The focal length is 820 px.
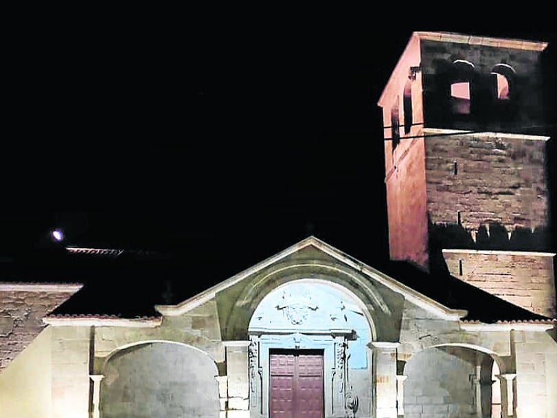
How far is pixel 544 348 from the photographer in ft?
55.1

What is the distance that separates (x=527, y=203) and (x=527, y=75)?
138 inches

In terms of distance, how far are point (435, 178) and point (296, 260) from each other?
20.5 feet

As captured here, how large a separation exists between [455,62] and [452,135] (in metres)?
2.02

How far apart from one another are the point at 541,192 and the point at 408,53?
17.1 feet

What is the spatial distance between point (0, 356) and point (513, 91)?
1472 centimetres

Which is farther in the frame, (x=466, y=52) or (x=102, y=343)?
(x=466, y=52)

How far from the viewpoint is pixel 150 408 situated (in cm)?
1824

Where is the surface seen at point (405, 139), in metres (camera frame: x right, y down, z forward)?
(3.57, -1.94, 23.09)

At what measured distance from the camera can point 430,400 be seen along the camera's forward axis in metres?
18.8

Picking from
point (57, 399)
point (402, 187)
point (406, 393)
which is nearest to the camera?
point (57, 399)

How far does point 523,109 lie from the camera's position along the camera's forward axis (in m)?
21.8

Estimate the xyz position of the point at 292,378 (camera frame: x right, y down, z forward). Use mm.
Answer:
(325, 3816, 18487)

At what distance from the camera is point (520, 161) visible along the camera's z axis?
70.6 feet

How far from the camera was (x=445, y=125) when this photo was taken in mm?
21176

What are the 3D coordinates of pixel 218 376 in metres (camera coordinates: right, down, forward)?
(-1.16, 3.24, 15.89)

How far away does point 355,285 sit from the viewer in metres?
16.4

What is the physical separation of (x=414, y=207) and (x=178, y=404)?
27.0ft

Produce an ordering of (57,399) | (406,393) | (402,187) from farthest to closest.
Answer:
(402,187), (406,393), (57,399)

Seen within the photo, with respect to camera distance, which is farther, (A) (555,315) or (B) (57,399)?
(A) (555,315)

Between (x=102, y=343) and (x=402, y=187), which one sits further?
(x=402, y=187)

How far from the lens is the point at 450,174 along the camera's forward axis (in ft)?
69.4

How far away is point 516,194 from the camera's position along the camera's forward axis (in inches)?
840
